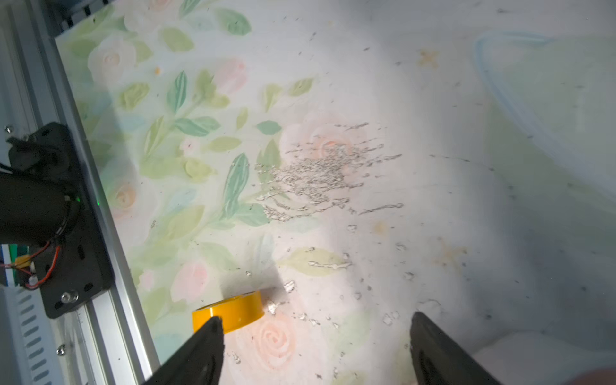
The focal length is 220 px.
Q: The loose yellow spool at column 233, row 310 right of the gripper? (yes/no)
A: no
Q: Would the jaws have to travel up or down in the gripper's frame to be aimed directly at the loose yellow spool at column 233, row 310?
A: down
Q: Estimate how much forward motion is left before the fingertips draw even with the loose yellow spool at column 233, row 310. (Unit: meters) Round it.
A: 0.05 meters
